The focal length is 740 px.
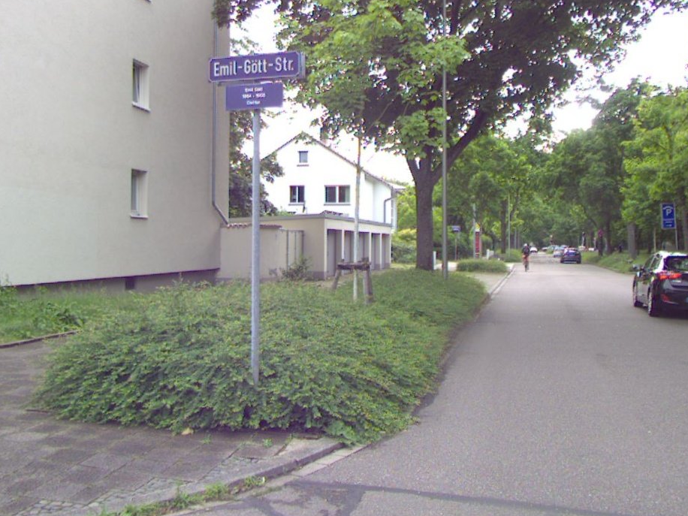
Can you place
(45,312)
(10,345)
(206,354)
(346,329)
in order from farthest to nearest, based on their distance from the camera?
(45,312), (10,345), (346,329), (206,354)

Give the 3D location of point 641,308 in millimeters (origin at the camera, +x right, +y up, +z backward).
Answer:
(6905, -1120, -18014)

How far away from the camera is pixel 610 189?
6027cm

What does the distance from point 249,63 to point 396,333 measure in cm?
381

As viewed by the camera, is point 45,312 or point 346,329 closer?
point 346,329

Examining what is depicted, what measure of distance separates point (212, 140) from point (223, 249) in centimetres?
347

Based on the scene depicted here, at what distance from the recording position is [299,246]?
96.1 feet

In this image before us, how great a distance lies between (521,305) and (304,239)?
12483mm

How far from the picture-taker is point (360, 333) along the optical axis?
800 cm

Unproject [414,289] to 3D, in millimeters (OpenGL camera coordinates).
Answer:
(1328, -590, -14547)

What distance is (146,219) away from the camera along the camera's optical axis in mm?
19154

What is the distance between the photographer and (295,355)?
21.0 ft

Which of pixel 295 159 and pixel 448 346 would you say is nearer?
pixel 448 346

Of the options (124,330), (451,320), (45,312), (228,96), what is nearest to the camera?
(228,96)

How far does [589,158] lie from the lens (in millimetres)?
57145

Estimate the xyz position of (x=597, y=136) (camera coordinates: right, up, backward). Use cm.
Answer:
(1886, 881, -5714)

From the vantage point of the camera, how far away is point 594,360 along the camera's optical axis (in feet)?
33.2

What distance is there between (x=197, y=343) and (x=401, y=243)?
48919mm

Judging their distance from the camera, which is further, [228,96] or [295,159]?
[295,159]

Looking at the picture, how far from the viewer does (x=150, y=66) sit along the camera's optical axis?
19.2 metres

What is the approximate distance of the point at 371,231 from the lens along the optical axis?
4029 centimetres

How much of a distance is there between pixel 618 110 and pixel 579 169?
17.0 ft

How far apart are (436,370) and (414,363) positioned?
2.99 ft
